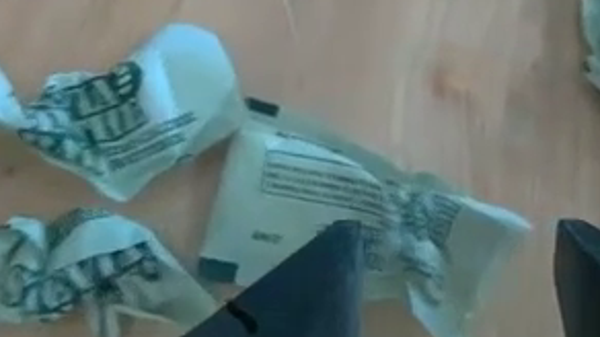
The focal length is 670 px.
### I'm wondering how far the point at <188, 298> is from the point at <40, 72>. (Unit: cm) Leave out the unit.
5.1

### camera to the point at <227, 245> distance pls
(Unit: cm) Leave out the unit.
12.1

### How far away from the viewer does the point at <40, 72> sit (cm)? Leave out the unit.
13.2

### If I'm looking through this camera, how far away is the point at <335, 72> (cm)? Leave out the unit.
13.1

